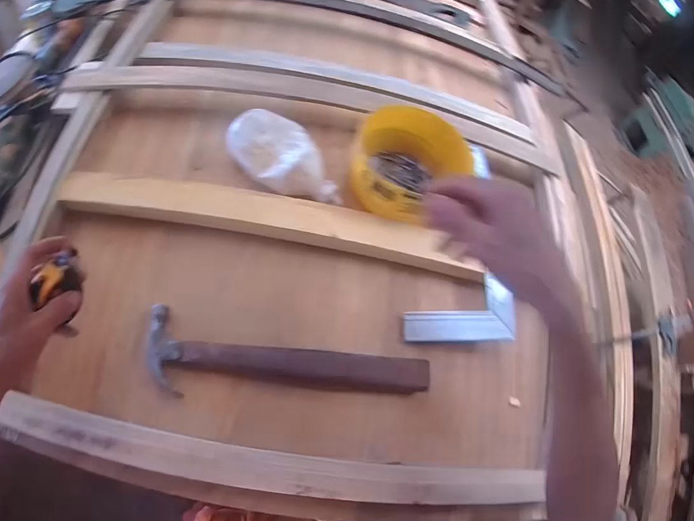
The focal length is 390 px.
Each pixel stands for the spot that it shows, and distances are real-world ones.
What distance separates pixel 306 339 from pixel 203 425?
15.4cm

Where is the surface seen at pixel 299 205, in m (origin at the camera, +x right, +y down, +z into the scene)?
(-0.057, -0.067, 0.478)

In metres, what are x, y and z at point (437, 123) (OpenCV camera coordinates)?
(0.134, -0.193, 0.521)

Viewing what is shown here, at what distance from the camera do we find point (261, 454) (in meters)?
0.35

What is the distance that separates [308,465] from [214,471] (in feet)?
0.32

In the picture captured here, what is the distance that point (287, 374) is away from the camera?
42.1 centimetres

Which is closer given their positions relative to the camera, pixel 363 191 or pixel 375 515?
pixel 375 515

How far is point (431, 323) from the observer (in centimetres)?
48.9

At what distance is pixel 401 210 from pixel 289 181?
14.3 centimetres

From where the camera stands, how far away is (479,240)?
30.8 centimetres

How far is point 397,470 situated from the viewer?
386 millimetres

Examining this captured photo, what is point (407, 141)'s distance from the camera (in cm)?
60.6

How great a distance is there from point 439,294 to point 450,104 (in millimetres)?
334

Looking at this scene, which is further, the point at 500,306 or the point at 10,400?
the point at 500,306

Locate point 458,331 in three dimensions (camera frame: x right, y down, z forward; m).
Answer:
(0.148, 0.087, 0.491)

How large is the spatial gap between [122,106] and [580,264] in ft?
2.62

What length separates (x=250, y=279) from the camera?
452 millimetres

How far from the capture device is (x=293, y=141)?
48.4 cm

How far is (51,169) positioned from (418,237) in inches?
19.84

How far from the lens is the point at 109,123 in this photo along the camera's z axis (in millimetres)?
509
